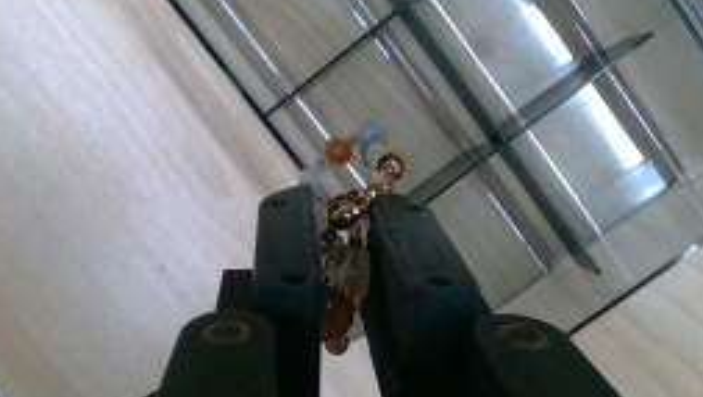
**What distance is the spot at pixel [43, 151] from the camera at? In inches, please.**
approx. 8.9 inches

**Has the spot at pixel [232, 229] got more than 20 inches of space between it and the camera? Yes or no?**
no

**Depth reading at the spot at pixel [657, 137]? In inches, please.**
approx. 9.6 inches

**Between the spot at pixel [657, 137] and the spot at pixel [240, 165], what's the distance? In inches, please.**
approx. 6.3 inches

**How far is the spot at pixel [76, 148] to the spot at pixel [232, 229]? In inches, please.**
approx. 2.7 inches

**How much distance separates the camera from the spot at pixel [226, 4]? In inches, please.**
approx. 8.8 inches

